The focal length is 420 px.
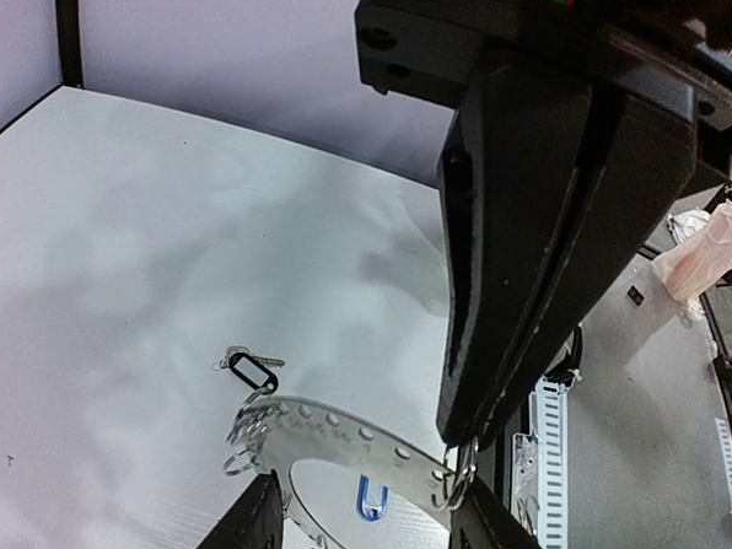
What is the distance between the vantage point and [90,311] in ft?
1.112

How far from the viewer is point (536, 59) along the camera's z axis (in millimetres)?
61

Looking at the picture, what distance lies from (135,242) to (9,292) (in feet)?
0.495

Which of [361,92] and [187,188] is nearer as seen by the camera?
[187,188]

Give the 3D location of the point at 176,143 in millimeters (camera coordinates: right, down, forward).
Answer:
(-258, -179, 517)

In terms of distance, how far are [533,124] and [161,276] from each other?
0.398 metres

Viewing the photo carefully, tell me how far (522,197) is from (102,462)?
1.131ft

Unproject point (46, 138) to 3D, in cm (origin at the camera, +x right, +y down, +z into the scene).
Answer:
(-45.6, -19.5, 45.9)

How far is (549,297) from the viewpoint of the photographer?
0.235ft

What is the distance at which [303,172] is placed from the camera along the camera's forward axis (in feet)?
1.788

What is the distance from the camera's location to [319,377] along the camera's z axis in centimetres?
37.1

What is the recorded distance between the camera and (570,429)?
40.2cm

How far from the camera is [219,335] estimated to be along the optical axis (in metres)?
0.367

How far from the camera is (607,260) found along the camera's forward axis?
0.067 m

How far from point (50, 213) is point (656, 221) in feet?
1.744

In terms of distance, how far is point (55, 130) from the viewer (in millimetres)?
473

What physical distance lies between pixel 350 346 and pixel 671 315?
56.8 cm

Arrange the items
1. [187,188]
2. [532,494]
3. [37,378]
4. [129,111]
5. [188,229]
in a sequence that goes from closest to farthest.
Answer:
[37,378], [532,494], [188,229], [187,188], [129,111]

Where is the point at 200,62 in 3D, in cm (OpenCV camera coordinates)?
(-25.0, -32.4, 55.3)

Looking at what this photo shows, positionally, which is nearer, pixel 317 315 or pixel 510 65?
pixel 510 65

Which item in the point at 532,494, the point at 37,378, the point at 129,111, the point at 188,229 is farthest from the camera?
the point at 129,111

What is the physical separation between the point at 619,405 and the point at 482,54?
1.697ft

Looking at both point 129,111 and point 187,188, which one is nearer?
point 187,188
